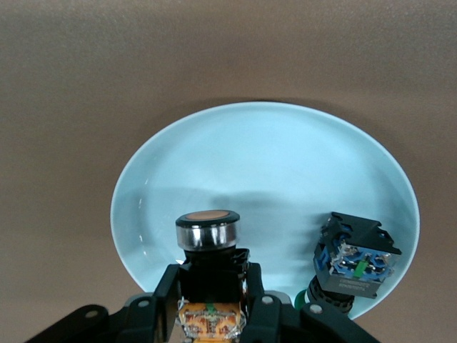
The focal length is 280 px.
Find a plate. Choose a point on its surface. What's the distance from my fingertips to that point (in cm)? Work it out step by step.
Where the fingertips would meet: pixel (213, 279), depth: about 16.4 cm
Plate: pixel (283, 164), depth: about 15.9 cm
Forward = object depth - fingertip depth = 15.9 - 16.4 = -0.5 cm
Right of the fingertips: about 4.0 cm
Down from the fingertips: about -6.8 cm
Total distance = sqrt(forward^2 + right^2 + down^2) = sqrt((-0.5)^2 + 4.0^2 + (-6.8)^2) = 7.9 cm
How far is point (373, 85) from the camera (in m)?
0.135
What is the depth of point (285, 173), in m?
0.162
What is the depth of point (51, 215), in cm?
19.7
